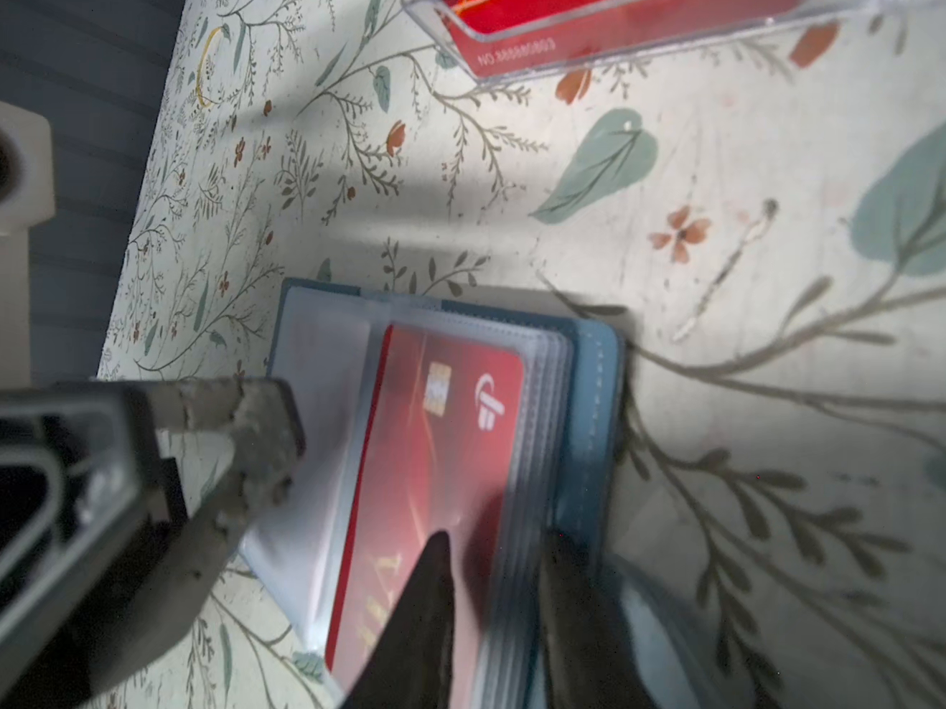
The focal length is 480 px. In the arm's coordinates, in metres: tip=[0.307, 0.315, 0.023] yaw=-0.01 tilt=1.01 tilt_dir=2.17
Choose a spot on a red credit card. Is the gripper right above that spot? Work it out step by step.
Red credit card: at (446, 397)
Where the gripper would land: (495, 560)
Error right in the picture ≈ -0.013 m
Error up in the picture ≈ 0.030 m
Picture right, in the arm's axes = (cos(yaw), sin(yaw)) = (cos(-0.01), sin(-0.01)) = (1.000, -0.010)
Picture up, in the arm's axes = (-sin(yaw), cos(yaw)) = (0.010, 1.000)
Move = error right × picture right + error up × picture up = -0.013 × (1.000, -0.010) + 0.030 × (0.010, 1.000) = (-0.013, 0.030) m
New position = tip + move = (0.307, 0.315) + (-0.013, 0.030) = (0.294, 0.345) m
Length of the move = √((-0.013)² + 0.030²) = 0.033 m
Lined up (within 0.02 m)? 0.033 ≥ 0.02, so no
